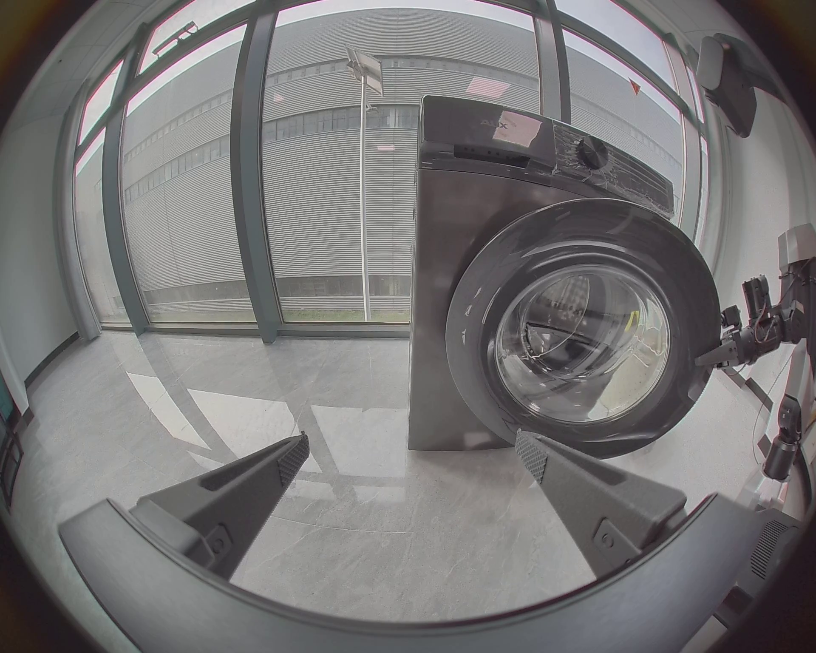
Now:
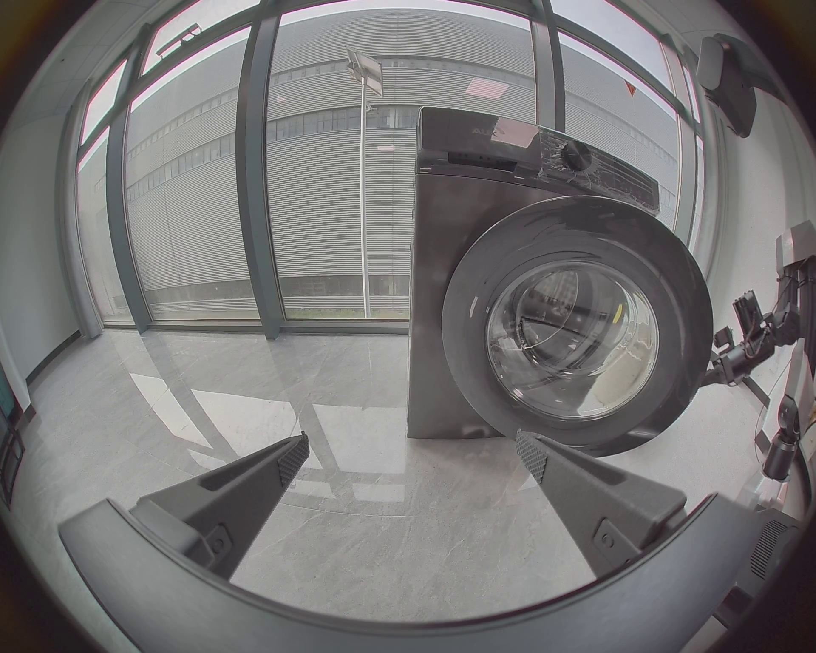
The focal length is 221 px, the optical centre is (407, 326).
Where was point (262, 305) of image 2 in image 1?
[258, 308]
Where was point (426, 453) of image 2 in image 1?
[428, 465]
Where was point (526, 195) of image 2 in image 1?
[539, 196]
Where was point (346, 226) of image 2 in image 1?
[346, 226]
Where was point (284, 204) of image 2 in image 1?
[284, 204]
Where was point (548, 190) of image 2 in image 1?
[563, 189]
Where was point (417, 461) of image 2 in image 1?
[418, 473]
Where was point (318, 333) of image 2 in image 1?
[316, 336]
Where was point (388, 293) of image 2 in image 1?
[388, 293]
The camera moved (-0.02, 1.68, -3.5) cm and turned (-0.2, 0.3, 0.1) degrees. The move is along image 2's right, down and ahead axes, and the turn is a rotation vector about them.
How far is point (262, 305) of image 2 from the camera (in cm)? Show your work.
In image 1: (258, 308)
Lens distortion: too large to triangulate
Depth by eye ≈ 108.7 cm
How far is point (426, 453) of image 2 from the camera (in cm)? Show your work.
In image 1: (428, 465)
Lens distortion: too large to triangulate
Depth by eye ≈ 62.9 cm
